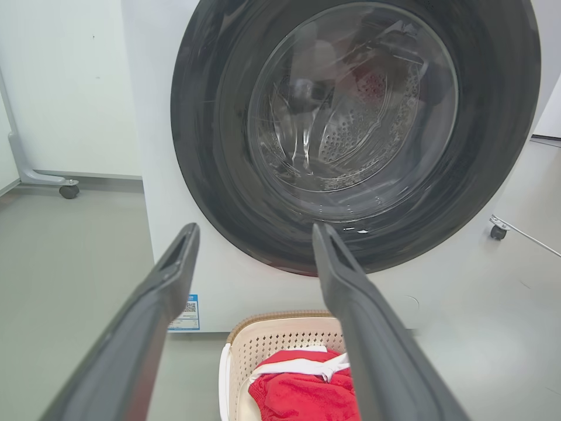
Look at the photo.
farther one between point (x=483, y=318) and point (x=36, y=95) - point (x=36, y=95)
Euclidean point (x=483, y=318)–point (x=376, y=137) - 63.7 cm
point (x=376, y=137) to point (x=285, y=77) depth separation - 9.2 cm
estimated depth of point (x=414, y=232) - 48.3 cm
estimated 3D distance, point (x=282, y=342) to point (x=285, y=77) - 43.3 cm
more distant of point (x=426, y=85) / point (x=282, y=342) - point (x=282, y=342)
real distance point (x=426, y=85) to point (x=414, y=232) - 22.1 cm
